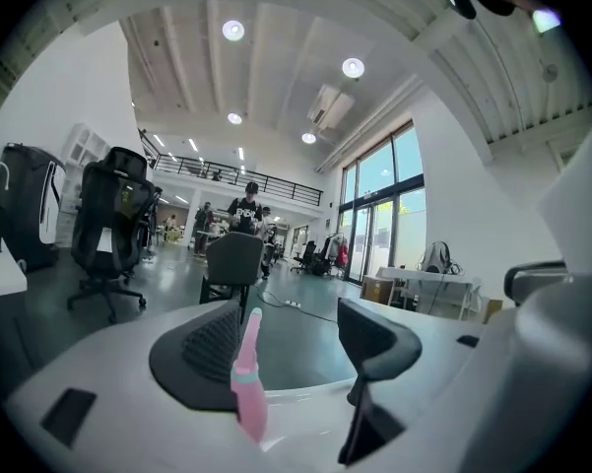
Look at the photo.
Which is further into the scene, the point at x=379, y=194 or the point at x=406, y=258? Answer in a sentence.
The point at x=379, y=194 sits farther back.
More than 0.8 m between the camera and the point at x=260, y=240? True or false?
true
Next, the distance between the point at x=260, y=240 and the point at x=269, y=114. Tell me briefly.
6.46 m or so.
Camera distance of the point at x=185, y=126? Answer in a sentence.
That's 4.50 m.
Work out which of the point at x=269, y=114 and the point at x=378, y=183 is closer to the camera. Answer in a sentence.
The point at x=378, y=183 is the nearer one.
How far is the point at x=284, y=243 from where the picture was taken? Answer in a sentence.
It's about 7.83 m away.
